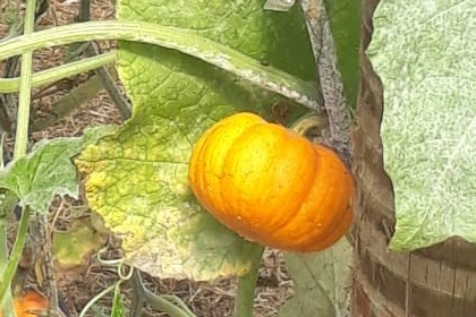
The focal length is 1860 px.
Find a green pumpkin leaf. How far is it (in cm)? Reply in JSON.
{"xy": [189, 86], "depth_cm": 95.9}
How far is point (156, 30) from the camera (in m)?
0.939
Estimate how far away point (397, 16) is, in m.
0.733
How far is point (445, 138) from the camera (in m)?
0.726
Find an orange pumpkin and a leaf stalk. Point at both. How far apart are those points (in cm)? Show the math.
Orange pumpkin: at (272, 185), depth ≈ 90.3 cm
Leaf stalk: at (147, 37), depth ≈ 93.7 cm
Offset across the image ≈ 9.2 cm
Depth offset = 93.7 - 90.3 = 3.4 cm
Distance = √(offset across the image² + depth offset²) = √(9.2² + 3.4²) = 9.8 cm
